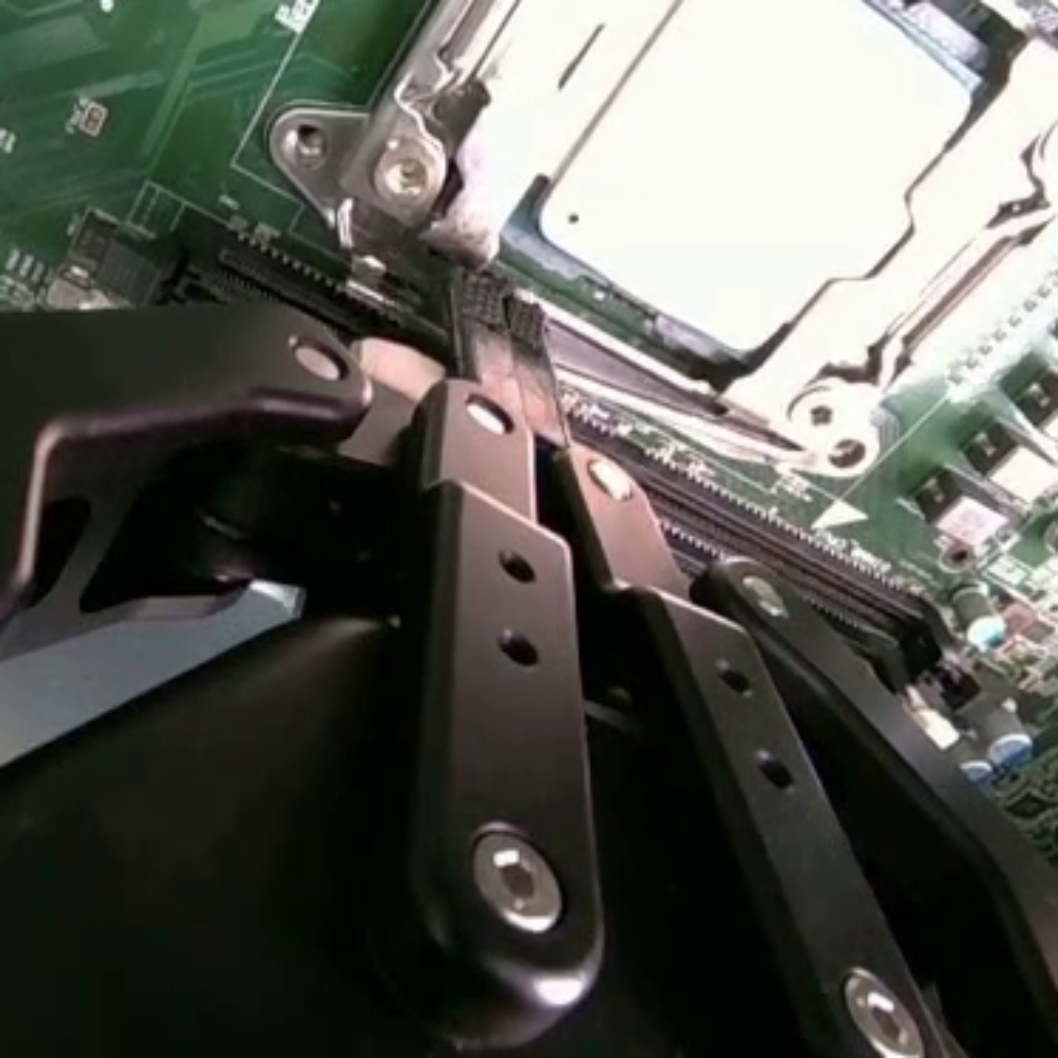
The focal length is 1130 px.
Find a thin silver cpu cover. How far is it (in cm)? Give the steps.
Pixel: (741, 177)
Edges: (659, 309), (868, 6)
Apparent size = √((868 - 659)² + (309 - 6)²) = 368 px
Actual size ≈ 4.2 cm
Depth = focal length × actual size / apparent size = 1130 × 4.2 / 368 = 12.9 cm
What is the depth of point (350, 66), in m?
0.139
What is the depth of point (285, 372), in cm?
11.2
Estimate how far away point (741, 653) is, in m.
0.107
